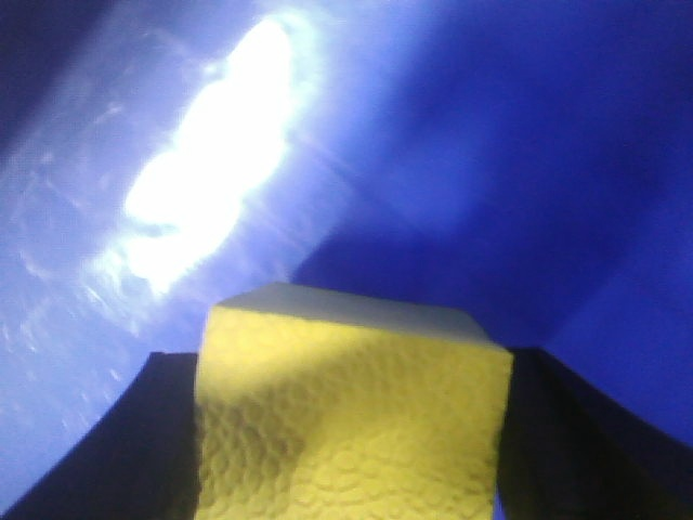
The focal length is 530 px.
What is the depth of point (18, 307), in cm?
13.9
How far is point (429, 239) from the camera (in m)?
0.13
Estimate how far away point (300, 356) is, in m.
0.09
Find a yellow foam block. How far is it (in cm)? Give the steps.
Location: (328, 419)
Edges: (198, 411), (496, 451)
Apparent size = sqrt((496 - 198)^2 + (451 - 411)^2) = 301 px
Real size ≈ 5.0 cm
Depth = focal length * real size / apparent size = 530 * 5.0 / 301 = 8.8 cm
